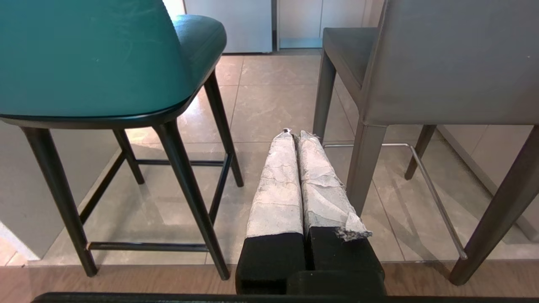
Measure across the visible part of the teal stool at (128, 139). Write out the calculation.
True span: about 52.2 cm
Opposite edges: (27, 139), (231, 139)
Apparent span = 231 - 27 = 204 px
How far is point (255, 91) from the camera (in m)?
1.75
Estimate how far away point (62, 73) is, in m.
0.38
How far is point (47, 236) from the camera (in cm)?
88.3
